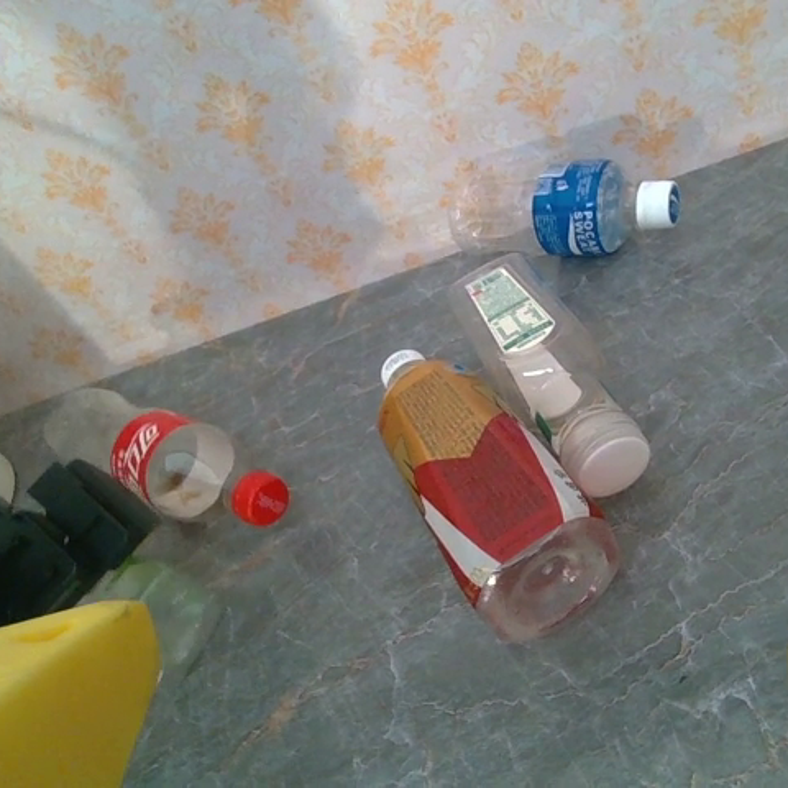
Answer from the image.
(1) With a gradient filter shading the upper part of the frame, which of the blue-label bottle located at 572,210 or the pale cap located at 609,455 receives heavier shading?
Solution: The blue-label bottle
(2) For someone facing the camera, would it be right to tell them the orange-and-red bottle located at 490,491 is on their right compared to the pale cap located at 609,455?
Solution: Yes
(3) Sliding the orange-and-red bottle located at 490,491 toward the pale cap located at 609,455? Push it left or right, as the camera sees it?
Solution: Right
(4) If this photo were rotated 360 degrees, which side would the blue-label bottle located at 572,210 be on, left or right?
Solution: Right
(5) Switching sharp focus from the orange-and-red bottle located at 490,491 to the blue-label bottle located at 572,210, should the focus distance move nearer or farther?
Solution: Farther
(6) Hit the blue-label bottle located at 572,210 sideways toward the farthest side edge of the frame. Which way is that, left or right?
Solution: Left
